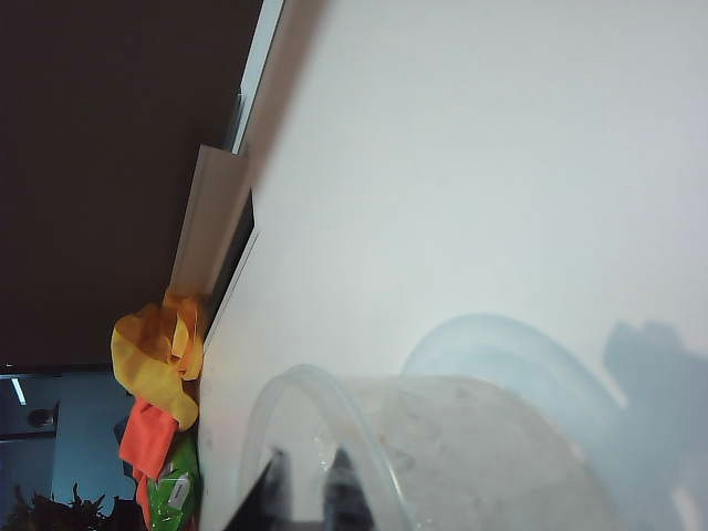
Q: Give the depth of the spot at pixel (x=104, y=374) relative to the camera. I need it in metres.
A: ~2.923 m.
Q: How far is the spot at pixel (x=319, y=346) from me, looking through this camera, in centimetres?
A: ~35.2 cm.
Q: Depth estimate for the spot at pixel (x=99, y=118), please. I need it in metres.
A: ~0.533 m.
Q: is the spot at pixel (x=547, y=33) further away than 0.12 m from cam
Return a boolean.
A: True
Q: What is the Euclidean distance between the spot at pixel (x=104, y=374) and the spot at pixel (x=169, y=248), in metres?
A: ~2.549 m.
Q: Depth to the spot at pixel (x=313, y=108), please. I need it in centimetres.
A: ~38.6 cm.
